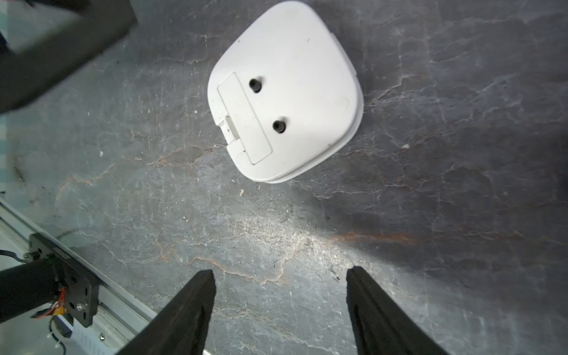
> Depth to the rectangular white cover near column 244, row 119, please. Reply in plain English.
The camera sees the rectangular white cover near column 244, row 119 at a depth of 5.3 inches.
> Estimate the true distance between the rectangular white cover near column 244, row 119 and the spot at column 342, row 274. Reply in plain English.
The distance from the rectangular white cover near column 244, row 119 to the spot at column 342, row 274 is 5.0 inches.
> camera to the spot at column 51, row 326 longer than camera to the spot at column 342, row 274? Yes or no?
yes
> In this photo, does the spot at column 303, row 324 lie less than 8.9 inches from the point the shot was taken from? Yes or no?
yes
